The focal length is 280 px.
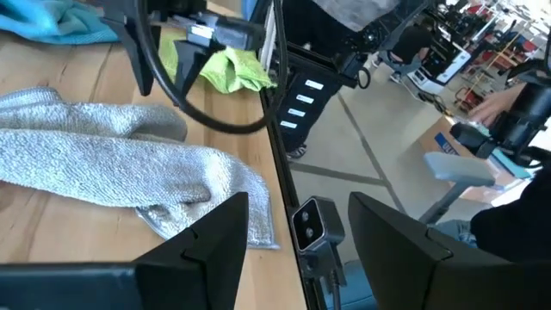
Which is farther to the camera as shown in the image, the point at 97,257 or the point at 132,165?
the point at 132,165

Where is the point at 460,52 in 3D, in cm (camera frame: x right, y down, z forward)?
(255.5, -147.6, 386.0)

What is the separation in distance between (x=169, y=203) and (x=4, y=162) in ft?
0.401

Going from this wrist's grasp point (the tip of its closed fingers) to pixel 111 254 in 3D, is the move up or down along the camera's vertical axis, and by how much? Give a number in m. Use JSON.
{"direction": "down", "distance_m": 0.058}

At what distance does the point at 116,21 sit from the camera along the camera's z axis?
22.6 cm

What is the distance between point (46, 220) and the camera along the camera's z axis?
8.44 inches

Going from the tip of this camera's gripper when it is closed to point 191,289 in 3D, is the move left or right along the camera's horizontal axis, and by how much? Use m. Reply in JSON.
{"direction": "left", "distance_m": 0.026}

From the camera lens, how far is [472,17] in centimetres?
378.8

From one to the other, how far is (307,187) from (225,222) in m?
1.701

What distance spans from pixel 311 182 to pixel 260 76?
1.411 m

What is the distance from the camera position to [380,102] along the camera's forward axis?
3.386 meters

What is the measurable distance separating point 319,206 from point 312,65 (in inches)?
17.07

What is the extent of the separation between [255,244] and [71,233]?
0.512 ft

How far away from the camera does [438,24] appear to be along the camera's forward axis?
3915 mm

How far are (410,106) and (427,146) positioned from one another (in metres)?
1.114

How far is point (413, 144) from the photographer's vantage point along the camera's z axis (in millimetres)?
2981

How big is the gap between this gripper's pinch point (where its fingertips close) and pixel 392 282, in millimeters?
43

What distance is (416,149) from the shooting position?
2.928 meters

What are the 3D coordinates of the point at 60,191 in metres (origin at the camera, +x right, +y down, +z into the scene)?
(-0.175, 0.027, 0.223)

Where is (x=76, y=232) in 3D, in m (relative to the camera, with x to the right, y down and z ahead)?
(-0.159, 0.059, 0.218)

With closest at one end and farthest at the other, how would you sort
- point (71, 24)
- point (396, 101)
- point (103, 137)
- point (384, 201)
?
point (103, 137) → point (71, 24) → point (384, 201) → point (396, 101)

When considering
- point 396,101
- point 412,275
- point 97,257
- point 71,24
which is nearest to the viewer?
point 412,275

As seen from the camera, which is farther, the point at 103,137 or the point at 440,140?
the point at 440,140

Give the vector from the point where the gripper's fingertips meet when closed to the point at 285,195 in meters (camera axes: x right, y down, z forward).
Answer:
(0.000, 0.028, 0.239)

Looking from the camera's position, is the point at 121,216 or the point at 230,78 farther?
the point at 230,78

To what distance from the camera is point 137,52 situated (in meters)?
0.238

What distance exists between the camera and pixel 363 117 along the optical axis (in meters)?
2.875
